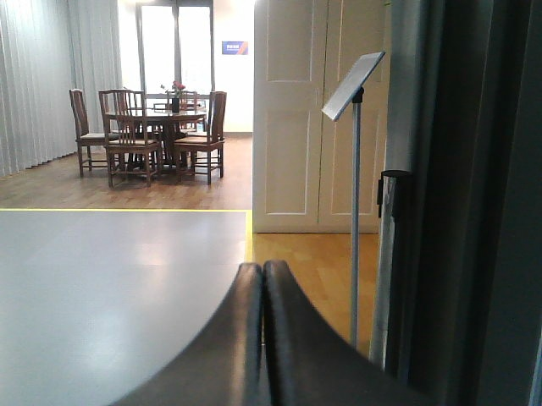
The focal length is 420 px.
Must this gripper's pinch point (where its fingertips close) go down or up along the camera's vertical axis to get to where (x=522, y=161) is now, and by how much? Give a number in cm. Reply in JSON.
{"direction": "up", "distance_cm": 4.5}

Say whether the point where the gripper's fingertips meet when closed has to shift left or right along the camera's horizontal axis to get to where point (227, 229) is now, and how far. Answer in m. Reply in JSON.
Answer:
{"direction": "left", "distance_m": 0.247}

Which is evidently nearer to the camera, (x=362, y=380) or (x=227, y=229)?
(x=362, y=380)

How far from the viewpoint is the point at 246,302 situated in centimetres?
9.2

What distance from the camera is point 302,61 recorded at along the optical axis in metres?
2.802

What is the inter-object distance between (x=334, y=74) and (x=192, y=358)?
2.879 m

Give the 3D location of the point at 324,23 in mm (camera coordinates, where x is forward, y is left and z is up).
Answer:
(2738, -421, 1051)

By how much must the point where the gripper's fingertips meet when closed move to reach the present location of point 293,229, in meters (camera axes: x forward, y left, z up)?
(2.958, -0.245, -0.304)

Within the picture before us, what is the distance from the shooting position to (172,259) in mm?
2592

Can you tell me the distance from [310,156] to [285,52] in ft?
2.363

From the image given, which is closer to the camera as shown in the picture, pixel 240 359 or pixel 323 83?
pixel 240 359

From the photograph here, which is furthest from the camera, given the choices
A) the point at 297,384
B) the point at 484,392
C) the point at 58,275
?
the point at 58,275

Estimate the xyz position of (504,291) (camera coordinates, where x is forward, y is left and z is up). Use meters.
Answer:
(0.296, -0.171, -0.075)

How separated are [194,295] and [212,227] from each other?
1.086m

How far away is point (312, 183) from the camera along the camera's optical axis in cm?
300.1

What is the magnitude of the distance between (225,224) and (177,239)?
1.517 feet

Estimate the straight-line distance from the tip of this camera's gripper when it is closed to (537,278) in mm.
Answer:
244

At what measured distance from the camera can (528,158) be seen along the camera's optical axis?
0.273m

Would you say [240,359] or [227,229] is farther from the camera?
[227,229]

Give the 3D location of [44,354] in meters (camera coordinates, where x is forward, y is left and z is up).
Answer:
(1.659, 0.847, -0.671)

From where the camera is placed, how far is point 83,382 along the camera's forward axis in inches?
59.01

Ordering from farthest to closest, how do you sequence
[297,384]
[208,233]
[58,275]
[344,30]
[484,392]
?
[208,233]
[344,30]
[58,275]
[484,392]
[297,384]

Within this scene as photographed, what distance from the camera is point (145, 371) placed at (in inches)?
61.34

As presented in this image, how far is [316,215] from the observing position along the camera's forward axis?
3057 mm

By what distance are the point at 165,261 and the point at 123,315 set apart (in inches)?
24.49

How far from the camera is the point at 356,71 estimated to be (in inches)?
47.17

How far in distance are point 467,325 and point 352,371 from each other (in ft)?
1.040
